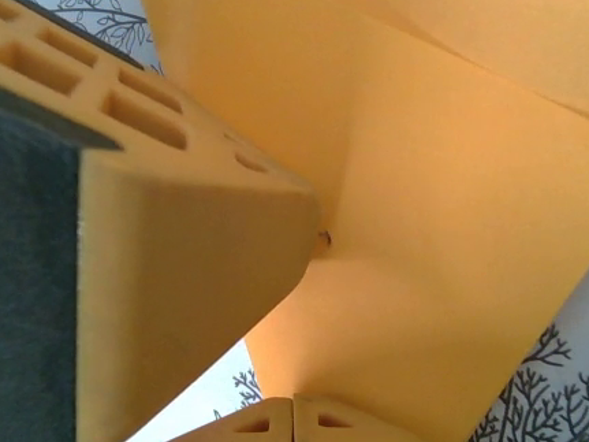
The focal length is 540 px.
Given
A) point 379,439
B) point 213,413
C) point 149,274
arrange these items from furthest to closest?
point 213,413
point 379,439
point 149,274

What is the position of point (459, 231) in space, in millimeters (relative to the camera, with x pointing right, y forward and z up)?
(22, 73, -2)

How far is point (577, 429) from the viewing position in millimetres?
70

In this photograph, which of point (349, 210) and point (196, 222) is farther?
point (349, 210)

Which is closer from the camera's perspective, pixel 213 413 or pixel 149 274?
pixel 149 274

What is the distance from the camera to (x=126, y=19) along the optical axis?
0.11 m

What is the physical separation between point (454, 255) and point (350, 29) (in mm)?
36

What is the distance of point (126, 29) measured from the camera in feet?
0.36

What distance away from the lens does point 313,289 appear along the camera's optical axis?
88mm

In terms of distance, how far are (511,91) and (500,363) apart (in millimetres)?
37

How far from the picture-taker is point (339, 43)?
79mm

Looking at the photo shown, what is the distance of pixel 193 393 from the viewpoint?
0.11 m

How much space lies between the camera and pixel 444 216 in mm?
74

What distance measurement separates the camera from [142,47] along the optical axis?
0.352 ft

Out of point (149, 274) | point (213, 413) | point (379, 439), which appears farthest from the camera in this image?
point (213, 413)

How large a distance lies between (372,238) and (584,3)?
40 millimetres

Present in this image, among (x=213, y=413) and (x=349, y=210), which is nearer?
(x=349, y=210)

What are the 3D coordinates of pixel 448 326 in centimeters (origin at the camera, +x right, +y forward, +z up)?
(2.2, 7.6, -1.5)

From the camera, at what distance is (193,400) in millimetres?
109

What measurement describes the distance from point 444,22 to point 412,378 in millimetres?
51

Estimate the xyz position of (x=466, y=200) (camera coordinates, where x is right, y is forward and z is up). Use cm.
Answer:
(2.3, 7.2, 0.3)

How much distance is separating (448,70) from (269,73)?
2.8 cm

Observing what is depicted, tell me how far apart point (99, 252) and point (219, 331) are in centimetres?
2.3
